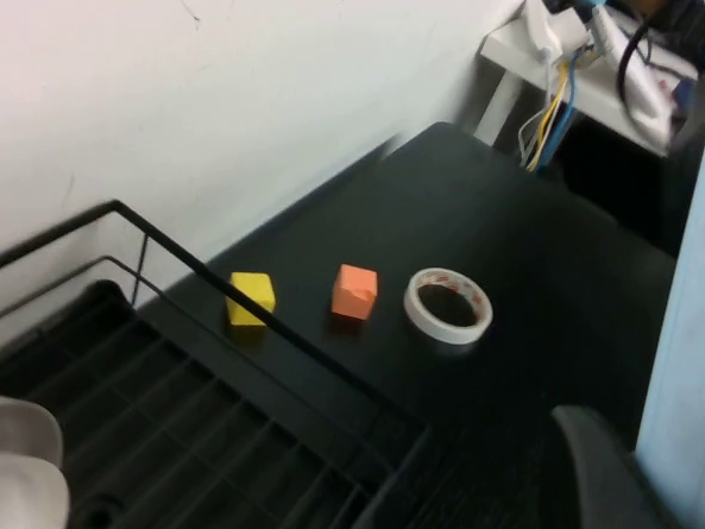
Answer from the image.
true distance the rack located at (212, 403) to the spot at (518, 86) - 82.9 cm
the rack located at (212, 403) camera depth - 61.6 cm
range to the spot at (415, 358) - 73.1 cm
